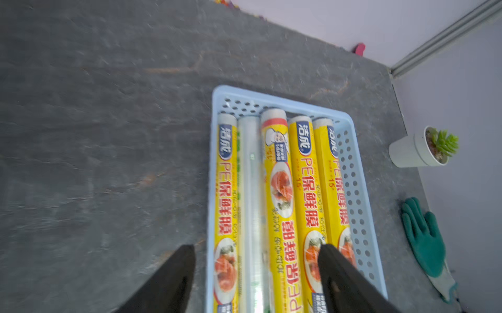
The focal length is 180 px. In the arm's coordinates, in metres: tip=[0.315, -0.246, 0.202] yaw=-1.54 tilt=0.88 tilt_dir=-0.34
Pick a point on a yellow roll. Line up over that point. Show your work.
Yellow roll: at (311, 221)
Where the gripper would land: (210, 236)
Gap right in the picture ≈ 0.132 m
Gap up in the picture ≈ 0.014 m
Picture right, in the arm's axes = (cos(yaw), sin(yaw)) = (cos(-1.54), sin(-1.54)) = (0.031, -1.000)
Picture up, in the arm's axes = (-sin(yaw), cos(yaw)) = (1.000, 0.031)
Move = gap right × picture right + gap up × picture up = 0.132 × (0.031, -1.000) + 0.014 × (1.000, 0.031) = (0.018, -0.132) m
Target = tip + move = (0.315, -0.246) + (0.018, -0.132) = (0.333, -0.378) m
Distance to move = √(0.018² + (-0.132)²) = 0.133 m
Lined up before moving (within 0.02 m)? 0.133 ≥ 0.02, so no
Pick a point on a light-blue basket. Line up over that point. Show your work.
Light-blue basket: at (241, 102)
Where the gripper would land: (210, 236)
Gap right in the picture ≈ 0.032 m
Gap up in the picture ≈ 0.168 m
Picture right, in the arm's axes = (cos(yaw), sin(yaw)) = (cos(-1.54), sin(-1.54)) = (0.031, -1.000)
Picture up, in the arm's axes = (-sin(yaw), cos(yaw)) = (1.000, 0.031)
Move = gap right × picture right + gap up × picture up = 0.032 × (0.031, -1.000) + 0.168 × (1.000, 0.031) = (0.169, -0.027) m
Target = tip + move = (0.315, -0.246) + (0.169, -0.027) = (0.484, -0.273) m
Distance to move = √(0.169² + (-0.027)²) = 0.171 m
Lined up before moving (within 0.02 m)? 0.171 ≥ 0.02, so no
